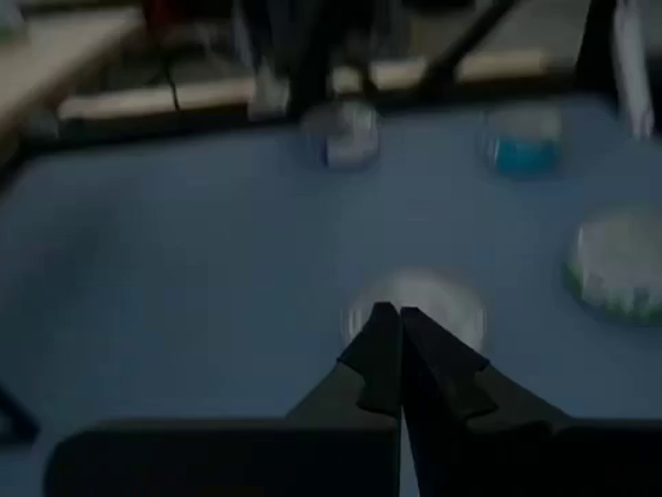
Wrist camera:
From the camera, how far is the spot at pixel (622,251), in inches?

11.1 in

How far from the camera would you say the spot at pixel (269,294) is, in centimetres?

33.9 cm

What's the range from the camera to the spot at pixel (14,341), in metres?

0.335 m

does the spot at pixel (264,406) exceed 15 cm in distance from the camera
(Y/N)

Y

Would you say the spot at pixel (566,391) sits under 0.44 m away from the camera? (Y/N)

Y

